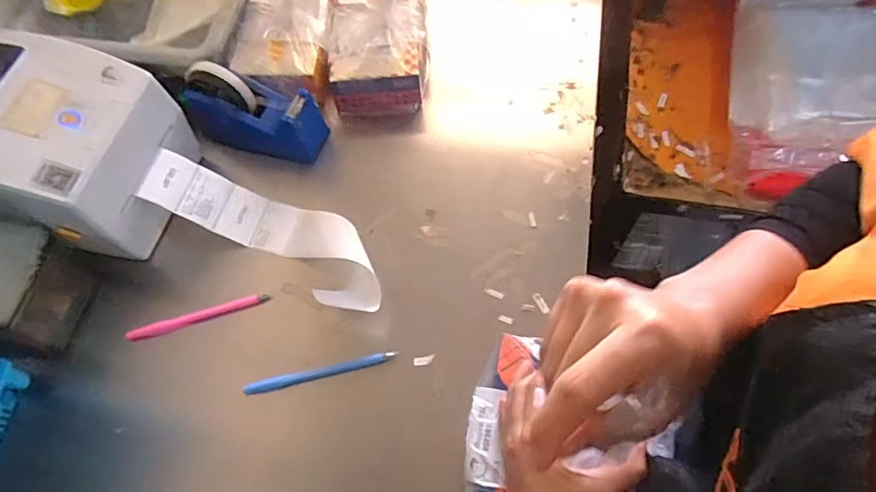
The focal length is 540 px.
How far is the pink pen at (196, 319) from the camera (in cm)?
59.0
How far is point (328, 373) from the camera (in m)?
0.54
